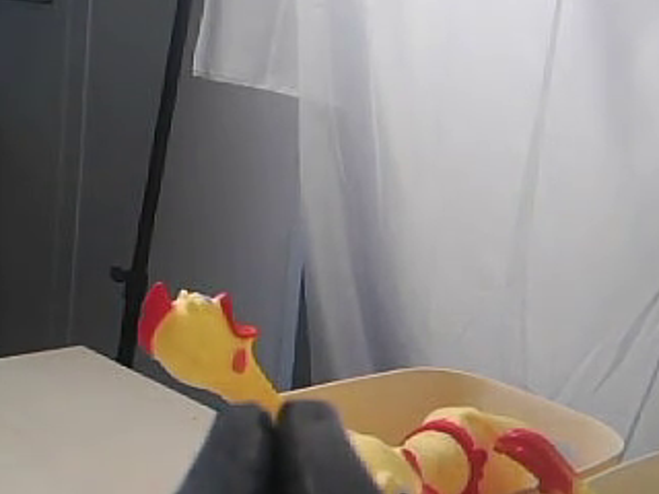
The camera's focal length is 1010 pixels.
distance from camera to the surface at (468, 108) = 40.4 inches
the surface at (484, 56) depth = 39.7 inches
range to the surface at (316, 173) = 50.4 inches
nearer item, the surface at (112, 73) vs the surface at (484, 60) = The surface at (484, 60)
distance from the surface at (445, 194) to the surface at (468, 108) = 3.7 inches
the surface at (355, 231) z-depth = 48.3 inches
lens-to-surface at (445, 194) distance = 41.7 inches
